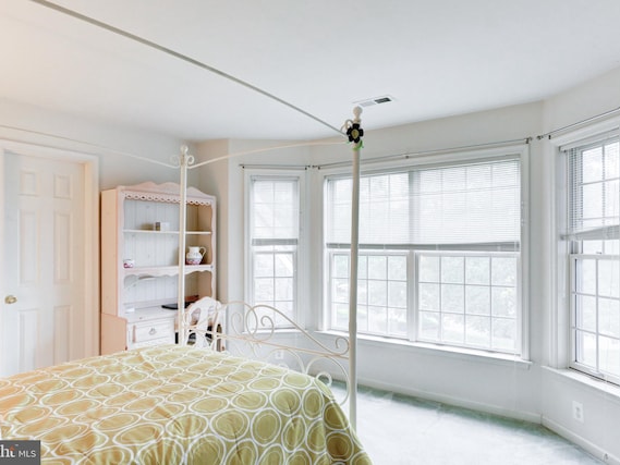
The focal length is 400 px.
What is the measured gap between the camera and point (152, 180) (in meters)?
3.92

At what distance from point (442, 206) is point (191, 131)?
2448 mm

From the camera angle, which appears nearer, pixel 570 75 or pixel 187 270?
pixel 570 75

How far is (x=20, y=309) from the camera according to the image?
3.14 metres

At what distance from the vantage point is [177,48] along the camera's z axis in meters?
2.21

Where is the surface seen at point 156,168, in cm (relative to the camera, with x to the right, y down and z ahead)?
(-152, -64, 395)

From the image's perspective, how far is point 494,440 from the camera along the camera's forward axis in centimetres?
268

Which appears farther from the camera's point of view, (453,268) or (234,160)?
(234,160)

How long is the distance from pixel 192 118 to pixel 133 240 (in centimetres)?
126

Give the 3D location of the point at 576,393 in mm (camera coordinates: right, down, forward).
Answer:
(1783, 1076, 2647)

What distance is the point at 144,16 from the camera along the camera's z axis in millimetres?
1890

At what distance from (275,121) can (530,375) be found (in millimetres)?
2890

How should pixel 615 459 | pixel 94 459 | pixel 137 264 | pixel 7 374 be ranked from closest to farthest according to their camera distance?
pixel 94 459
pixel 615 459
pixel 7 374
pixel 137 264

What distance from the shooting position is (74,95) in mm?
2889

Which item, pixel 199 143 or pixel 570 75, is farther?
pixel 199 143

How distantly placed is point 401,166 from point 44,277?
10.4 ft

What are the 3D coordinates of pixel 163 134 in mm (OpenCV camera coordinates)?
(-1450, -975, 3977)

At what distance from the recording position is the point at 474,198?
328 cm

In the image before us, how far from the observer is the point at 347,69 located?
2.43 meters

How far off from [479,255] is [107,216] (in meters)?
3.17

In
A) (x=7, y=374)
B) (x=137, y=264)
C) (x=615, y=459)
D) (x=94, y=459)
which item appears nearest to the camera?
(x=94, y=459)

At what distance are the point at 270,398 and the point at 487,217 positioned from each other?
239 cm

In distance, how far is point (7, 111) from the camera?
3002 mm
